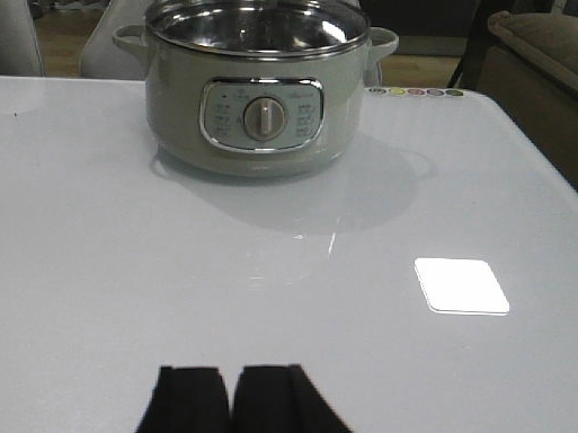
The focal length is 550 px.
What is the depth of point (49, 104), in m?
0.757
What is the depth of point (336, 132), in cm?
57.9
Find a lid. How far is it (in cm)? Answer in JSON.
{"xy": [257, 28], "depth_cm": 64.7}
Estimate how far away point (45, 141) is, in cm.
67.1
